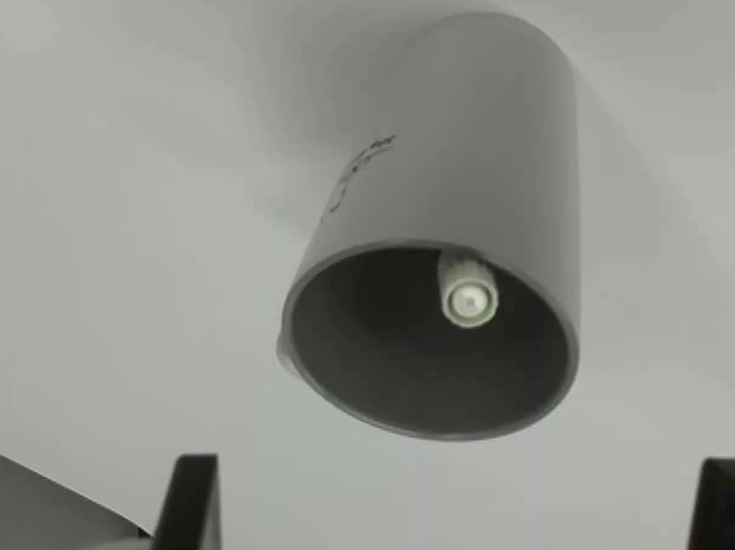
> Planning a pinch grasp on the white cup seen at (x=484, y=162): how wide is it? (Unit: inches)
2.9
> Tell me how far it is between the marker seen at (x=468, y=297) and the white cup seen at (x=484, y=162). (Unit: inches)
1.9
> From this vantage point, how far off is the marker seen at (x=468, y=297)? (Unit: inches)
8.4
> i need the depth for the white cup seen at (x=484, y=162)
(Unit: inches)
9.5
